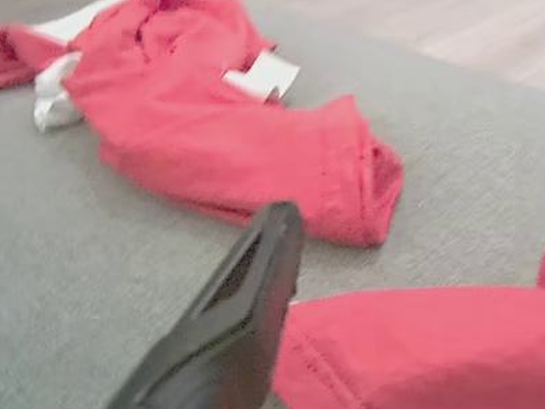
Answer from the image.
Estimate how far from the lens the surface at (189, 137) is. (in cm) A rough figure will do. Around 32 cm.
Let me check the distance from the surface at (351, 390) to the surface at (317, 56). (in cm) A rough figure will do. Around 30 cm.
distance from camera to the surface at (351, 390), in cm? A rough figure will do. Around 20 cm.
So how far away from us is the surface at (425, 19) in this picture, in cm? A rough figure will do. Around 147 cm.
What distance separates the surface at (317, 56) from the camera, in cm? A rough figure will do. Around 46 cm.
